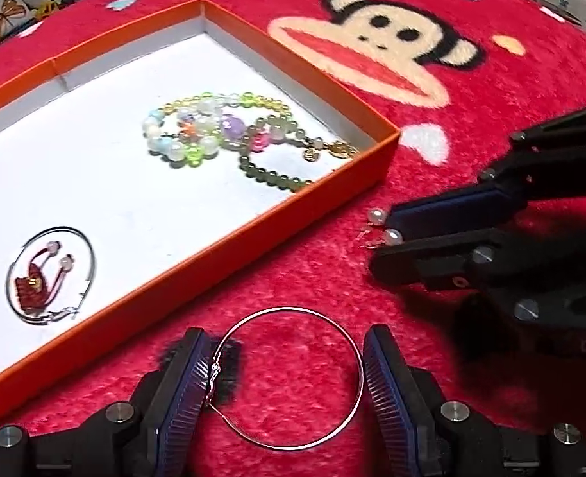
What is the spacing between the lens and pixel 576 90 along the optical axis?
239 mm

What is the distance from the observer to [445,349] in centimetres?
14.4

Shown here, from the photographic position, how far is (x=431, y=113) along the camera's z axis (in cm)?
22.1

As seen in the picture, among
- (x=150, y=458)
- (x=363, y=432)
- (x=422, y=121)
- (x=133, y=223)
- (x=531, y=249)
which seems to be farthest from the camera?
(x=422, y=121)

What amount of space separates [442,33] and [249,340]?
0.27 meters

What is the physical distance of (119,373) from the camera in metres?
0.14

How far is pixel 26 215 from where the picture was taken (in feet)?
0.57

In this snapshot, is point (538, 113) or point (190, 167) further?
point (538, 113)

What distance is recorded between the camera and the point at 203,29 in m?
0.26

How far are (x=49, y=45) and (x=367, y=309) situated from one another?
0.35m

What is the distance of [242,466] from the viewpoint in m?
0.12

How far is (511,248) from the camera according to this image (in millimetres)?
111

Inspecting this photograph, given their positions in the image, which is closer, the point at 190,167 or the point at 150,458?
the point at 150,458

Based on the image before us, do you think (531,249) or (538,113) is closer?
(531,249)

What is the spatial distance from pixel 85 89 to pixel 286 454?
0.819 feet

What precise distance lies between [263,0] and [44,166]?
0.23m

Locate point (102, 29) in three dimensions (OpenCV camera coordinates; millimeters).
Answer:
(-169, -185, 284)

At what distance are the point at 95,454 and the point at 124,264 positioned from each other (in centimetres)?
10.8

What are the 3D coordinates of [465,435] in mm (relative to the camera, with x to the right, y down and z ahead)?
(36, 41, 70)

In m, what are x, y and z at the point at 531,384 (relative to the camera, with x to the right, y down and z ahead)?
(0.097, 0.060, 0.131)

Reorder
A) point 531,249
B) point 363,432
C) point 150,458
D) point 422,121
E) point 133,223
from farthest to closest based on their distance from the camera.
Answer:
point 422,121 > point 133,223 > point 363,432 > point 531,249 > point 150,458

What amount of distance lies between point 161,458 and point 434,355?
4.31 inches

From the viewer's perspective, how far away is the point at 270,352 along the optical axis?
0.14m
